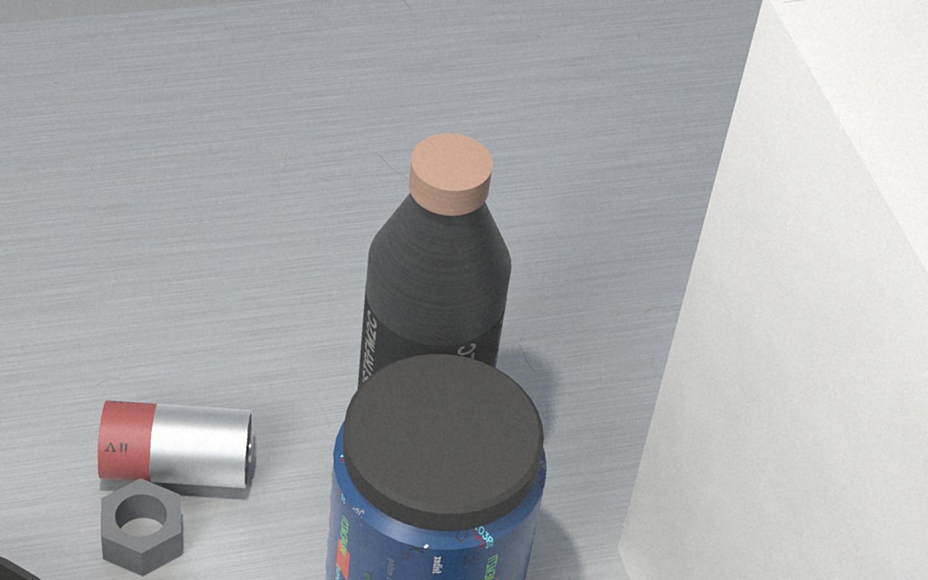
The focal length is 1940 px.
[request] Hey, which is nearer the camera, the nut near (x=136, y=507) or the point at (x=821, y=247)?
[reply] the point at (x=821, y=247)
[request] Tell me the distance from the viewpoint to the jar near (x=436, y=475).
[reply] 70.2 cm
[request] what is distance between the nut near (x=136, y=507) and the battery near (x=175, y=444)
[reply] 3.1 cm
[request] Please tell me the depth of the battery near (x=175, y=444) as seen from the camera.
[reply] 79.8 cm
